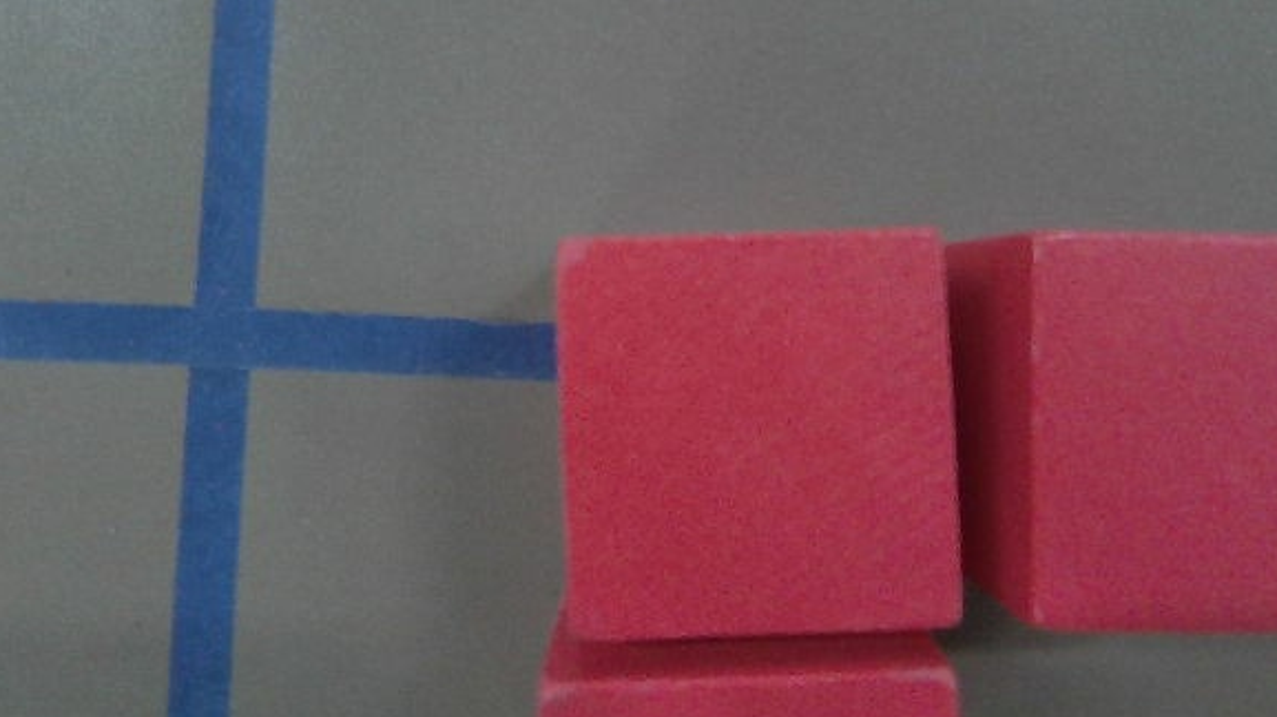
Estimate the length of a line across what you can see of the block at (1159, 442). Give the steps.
Real size ≈ 4.9 cm
Opposite edges: (1159, 235), (1159, 629)
Size in the image = 629 − 235 = 394 px
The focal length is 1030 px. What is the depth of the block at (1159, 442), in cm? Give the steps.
Distance from the camera = focal length × real size ÷ size in the image = 1030 × 4.9 ÷ 394 = 12.8 cm
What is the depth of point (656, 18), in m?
0.181
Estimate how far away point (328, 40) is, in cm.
17.8
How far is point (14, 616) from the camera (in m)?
0.171
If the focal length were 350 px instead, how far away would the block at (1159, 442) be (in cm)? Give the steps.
Distance from the camera = focal length × real size ÷ size in the image = 350 × 4.9 ÷ 394 = 4.4 cm
